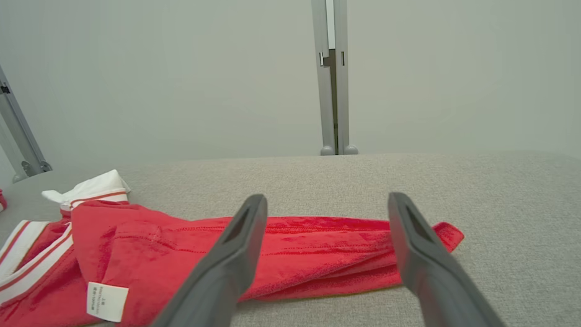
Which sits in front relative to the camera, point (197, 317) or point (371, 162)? Point (197, 317)
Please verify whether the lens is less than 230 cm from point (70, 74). Yep
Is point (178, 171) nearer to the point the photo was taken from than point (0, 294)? Nope
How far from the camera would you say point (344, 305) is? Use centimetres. 24.8 cm
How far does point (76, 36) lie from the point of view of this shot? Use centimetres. 91.4 cm
